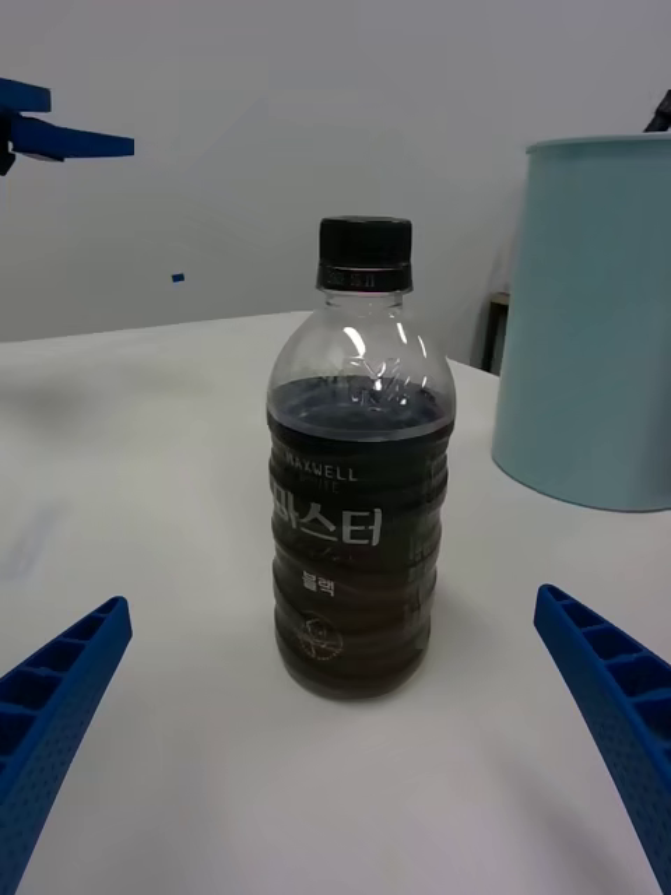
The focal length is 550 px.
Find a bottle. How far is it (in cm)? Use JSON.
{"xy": [362, 424], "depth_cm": 17.1}
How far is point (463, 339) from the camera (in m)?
1.893
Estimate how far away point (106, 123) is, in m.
1.146
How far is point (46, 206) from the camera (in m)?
1.146
